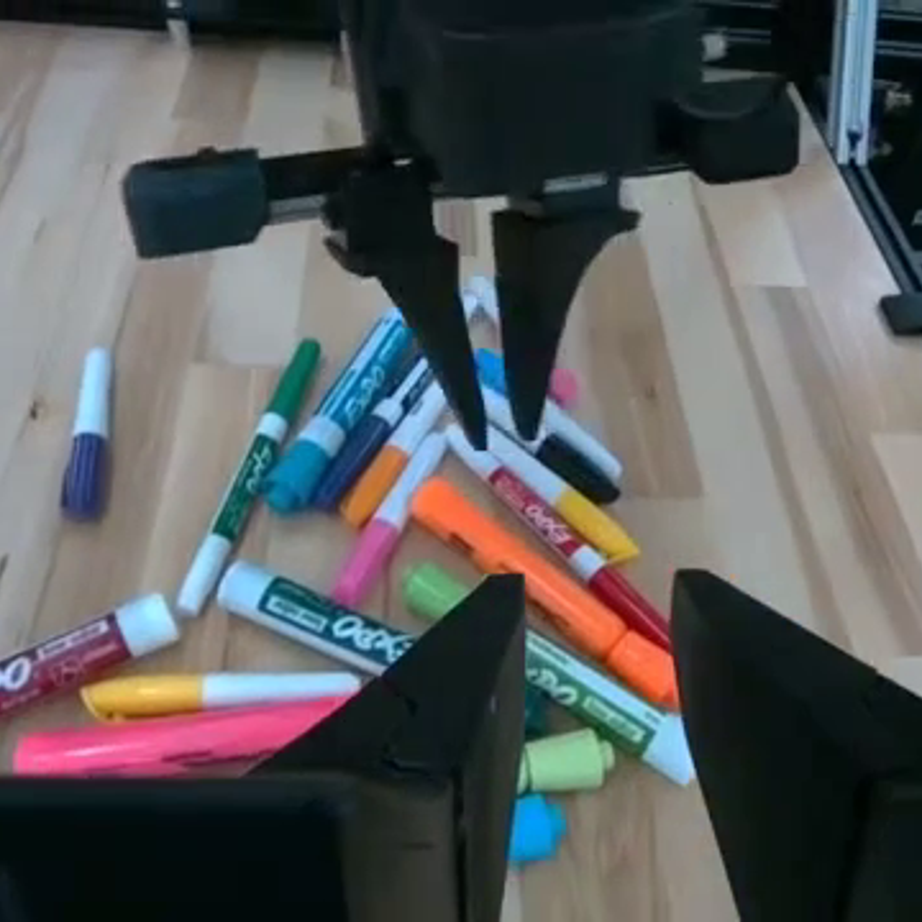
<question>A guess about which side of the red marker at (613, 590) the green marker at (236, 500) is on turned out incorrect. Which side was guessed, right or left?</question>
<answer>right</answer>
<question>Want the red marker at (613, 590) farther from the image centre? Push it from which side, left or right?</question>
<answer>left</answer>
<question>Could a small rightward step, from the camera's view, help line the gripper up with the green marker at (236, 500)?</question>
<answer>no</answer>
